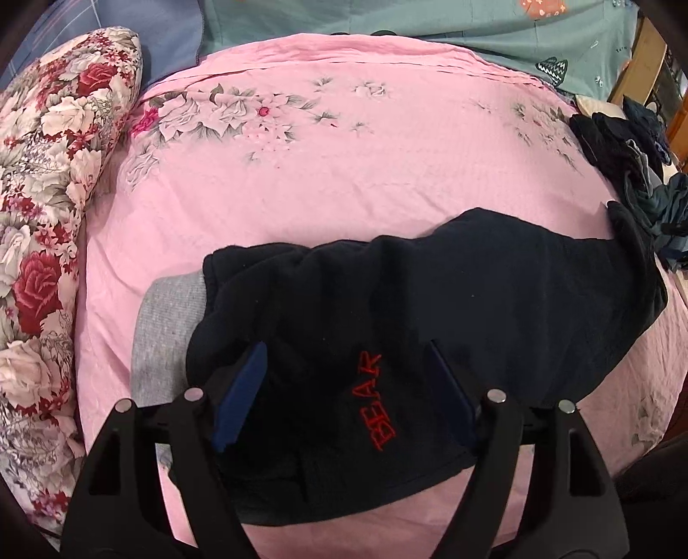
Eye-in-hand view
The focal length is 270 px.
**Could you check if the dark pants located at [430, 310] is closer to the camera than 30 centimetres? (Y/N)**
Y

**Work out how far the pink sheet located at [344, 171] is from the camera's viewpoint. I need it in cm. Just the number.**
23.4

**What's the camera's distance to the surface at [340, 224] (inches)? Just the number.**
8.3

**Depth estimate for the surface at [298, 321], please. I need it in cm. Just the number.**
13.8

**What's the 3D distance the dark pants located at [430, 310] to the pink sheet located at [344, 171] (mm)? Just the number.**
151

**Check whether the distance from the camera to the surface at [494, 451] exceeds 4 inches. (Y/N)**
N

